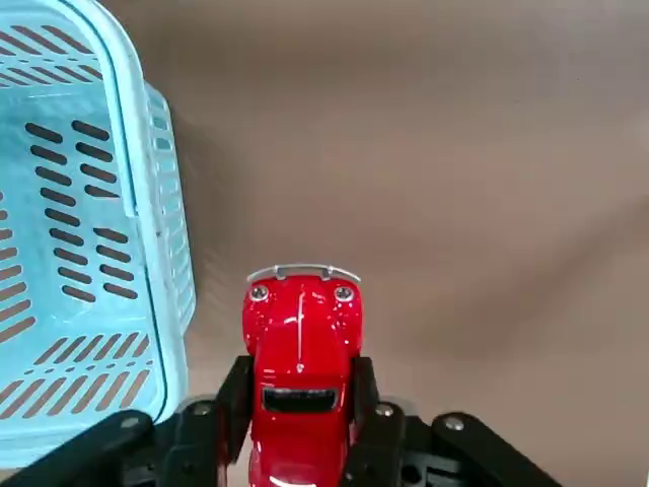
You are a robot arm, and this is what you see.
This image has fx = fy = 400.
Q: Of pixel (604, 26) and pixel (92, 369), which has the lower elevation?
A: pixel (604, 26)
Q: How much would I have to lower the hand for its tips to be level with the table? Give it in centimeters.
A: 29.6
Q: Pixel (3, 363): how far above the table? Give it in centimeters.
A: 8.3
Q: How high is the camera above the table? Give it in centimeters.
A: 43.6
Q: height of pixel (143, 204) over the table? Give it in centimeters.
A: 18.2
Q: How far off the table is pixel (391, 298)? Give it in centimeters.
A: 0.0
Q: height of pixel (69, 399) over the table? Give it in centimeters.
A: 12.6
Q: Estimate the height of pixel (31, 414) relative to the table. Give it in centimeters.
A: 14.0
